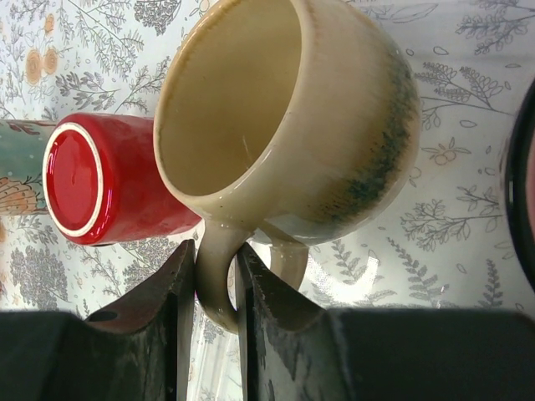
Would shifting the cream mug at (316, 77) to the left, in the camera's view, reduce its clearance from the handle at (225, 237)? yes
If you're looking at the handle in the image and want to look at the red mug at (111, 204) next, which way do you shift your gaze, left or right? left
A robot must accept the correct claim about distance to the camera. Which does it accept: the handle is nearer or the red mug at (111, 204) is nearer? the handle is nearer
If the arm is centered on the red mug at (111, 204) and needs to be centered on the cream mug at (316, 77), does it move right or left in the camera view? right
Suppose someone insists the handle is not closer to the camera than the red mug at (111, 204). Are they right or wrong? wrong
